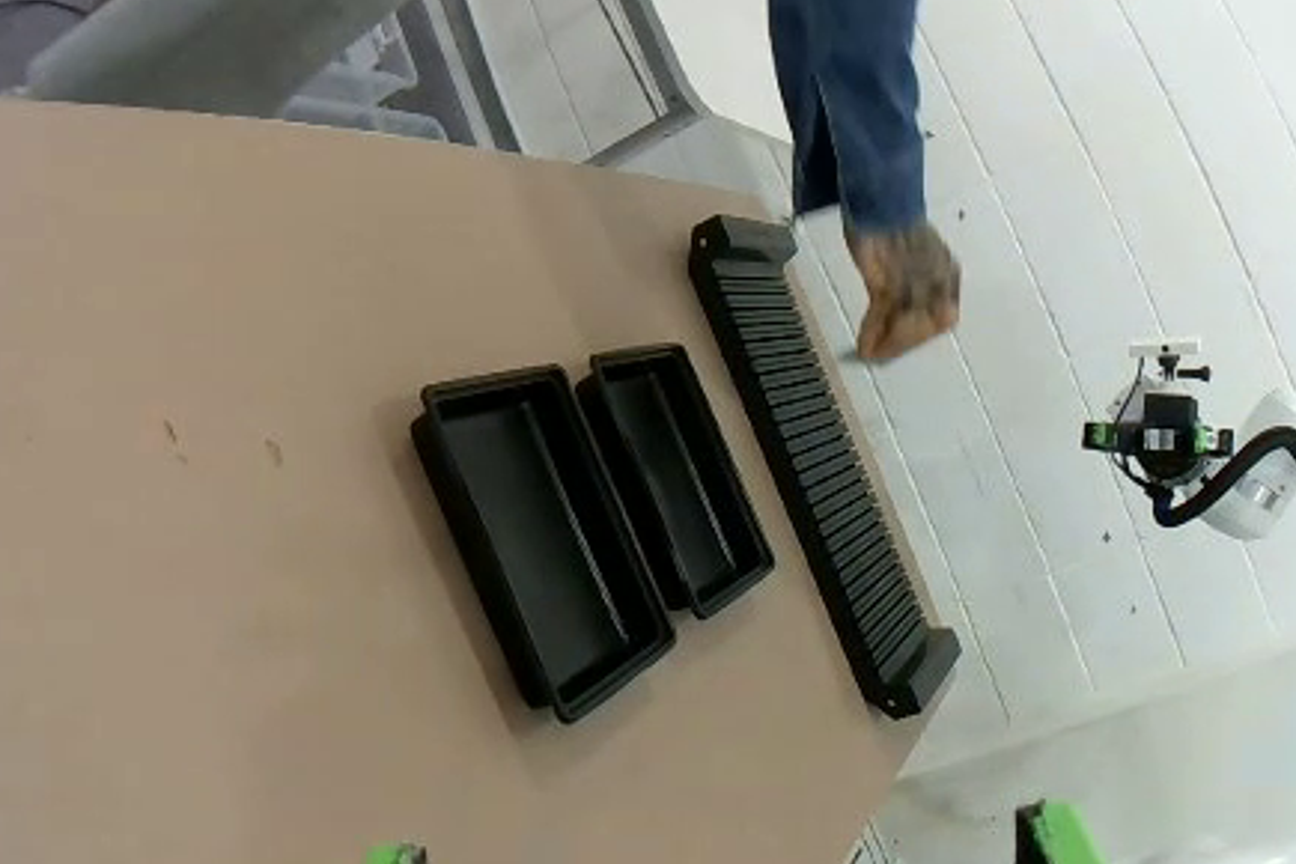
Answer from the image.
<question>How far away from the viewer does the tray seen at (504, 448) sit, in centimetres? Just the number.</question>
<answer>62.1</answer>
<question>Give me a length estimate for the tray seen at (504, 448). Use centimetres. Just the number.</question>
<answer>19.0</answer>
